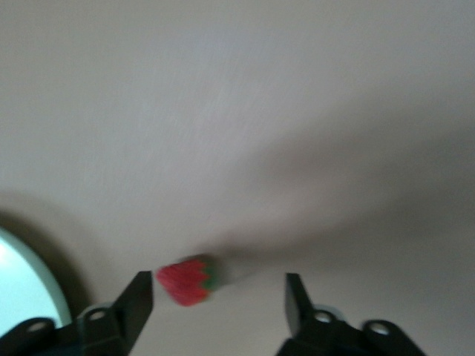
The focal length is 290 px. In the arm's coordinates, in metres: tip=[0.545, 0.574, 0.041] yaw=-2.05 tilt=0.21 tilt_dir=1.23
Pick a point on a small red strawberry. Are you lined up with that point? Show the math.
Small red strawberry: at (185, 281)
Where the gripper would land: (235, 254)
Error right in the image ≈ -0.026 m
Error up in the image ≈ -0.007 m
Image right, in the arm's axes = (cos(yaw), sin(yaw)) = (cos(-2.05), sin(-2.05)) = (-0.461, -0.887)
Image up, in the arm's axes = (-sin(yaw), cos(yaw)) = (0.887, -0.461)
Move = error right * image right + error up * image up = -0.026 * (-0.461, -0.887) + (-0.007) * (0.887, -0.461) = (0.006, 0.026) m
Target = tip + move = (0.545, 0.574) + (0.006, 0.026) = (0.551, 0.600) m
Length of the move = sqrt(0.006^2 + 0.026^2) = 0.027 m
Lined up (within 0.02 m)? 0.027 >= 0.02, so no
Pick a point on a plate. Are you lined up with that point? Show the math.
Plate: at (16, 285)
Where the gripper would land: (235, 254)
Error right in the image ≈ -0.181 m
Error up in the image ≈ -0.035 m
Image right, in the arm's axes = (cos(yaw), sin(yaw)) = (cos(-2.05), sin(-2.05)) = (-0.461, -0.887)
Image up, in the arm's axes = (-sin(yaw), cos(yaw)) = (0.887, -0.461)
Move = error right * image right + error up * image up = -0.181 * (-0.461, -0.887) + (-0.035) * (0.887, -0.461) = (0.052, 0.177) m
Target = tip + move = (0.545, 0.574) + (0.052, 0.177) = (0.597, 0.751) m
Length of the move = sqrt(0.052^2 + 0.177^2) = 0.184 m
Lined up (within 0.02 m)? 0.184 >= 0.02, so no
